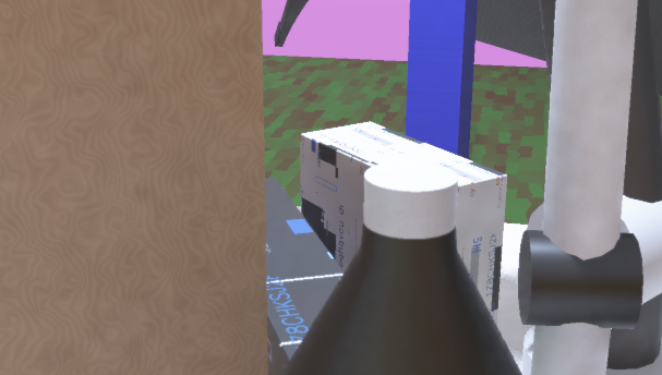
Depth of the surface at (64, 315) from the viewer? Roughly 15.7 in from the viewpoint.
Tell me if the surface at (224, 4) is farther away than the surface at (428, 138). no
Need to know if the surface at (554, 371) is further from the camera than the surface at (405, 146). no
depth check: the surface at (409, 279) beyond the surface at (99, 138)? no
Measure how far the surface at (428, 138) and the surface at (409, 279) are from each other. I get 68.7 in.
